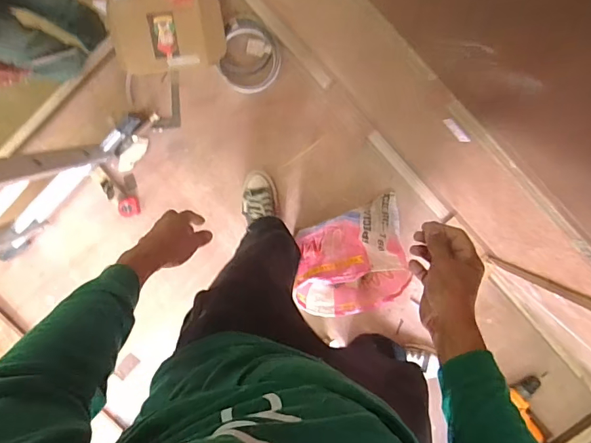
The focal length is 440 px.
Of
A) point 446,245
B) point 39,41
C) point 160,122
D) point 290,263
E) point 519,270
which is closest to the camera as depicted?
point 446,245

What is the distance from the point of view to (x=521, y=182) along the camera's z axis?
0.637 m

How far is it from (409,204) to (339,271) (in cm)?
33.8

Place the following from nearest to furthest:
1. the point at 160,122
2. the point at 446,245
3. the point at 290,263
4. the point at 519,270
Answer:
the point at 446,245 < the point at 290,263 < the point at 519,270 < the point at 160,122

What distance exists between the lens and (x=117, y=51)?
1361 millimetres

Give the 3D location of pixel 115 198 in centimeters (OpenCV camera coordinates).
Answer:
(-58.6, -7.6, 140.1)

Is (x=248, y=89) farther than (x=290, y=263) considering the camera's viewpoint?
Yes

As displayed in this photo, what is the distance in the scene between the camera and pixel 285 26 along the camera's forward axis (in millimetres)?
1238

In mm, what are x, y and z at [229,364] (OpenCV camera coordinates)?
(-76, 164, 499)

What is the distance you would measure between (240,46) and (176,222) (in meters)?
0.902

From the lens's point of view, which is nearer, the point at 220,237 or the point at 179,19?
the point at 179,19

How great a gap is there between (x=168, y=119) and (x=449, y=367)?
1.219 m

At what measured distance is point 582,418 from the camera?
1361 millimetres

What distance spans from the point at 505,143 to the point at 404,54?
19.7cm

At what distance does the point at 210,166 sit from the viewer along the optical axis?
4.700ft

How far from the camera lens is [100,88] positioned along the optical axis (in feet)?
4.647

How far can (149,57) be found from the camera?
133.4 cm

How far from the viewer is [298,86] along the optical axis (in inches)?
52.90

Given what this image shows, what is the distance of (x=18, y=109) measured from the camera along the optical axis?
6.831 ft

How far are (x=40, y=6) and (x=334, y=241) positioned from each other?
106.1cm

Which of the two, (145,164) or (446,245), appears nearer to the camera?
(446,245)

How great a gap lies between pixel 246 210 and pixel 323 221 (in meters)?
0.242

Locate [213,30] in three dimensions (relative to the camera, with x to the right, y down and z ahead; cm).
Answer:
(-24.8, -57.8, 131.1)
